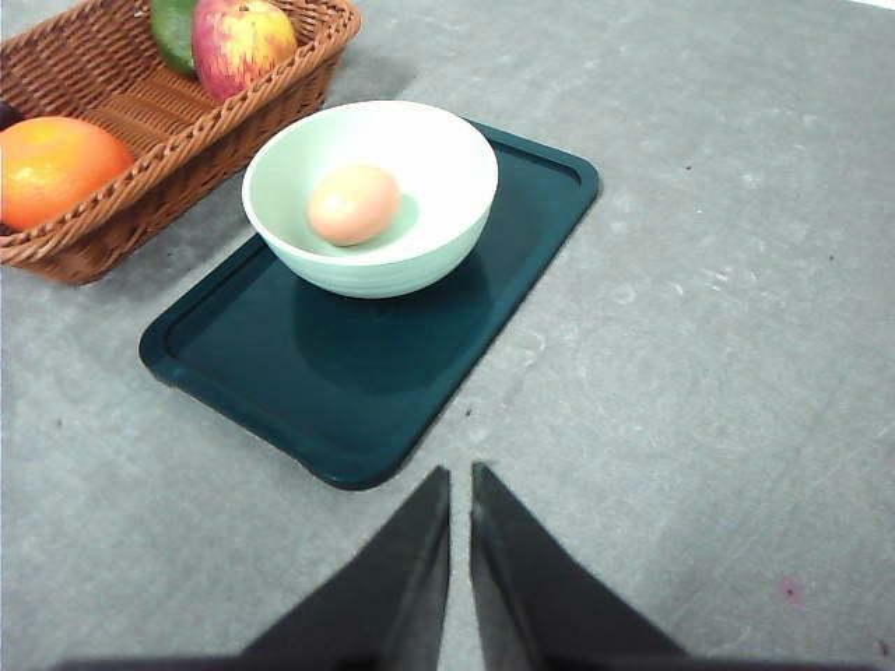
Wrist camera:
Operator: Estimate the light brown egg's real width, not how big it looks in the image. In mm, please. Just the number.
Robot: 56
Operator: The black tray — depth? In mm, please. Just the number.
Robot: 328
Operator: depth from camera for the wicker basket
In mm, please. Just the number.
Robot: 459
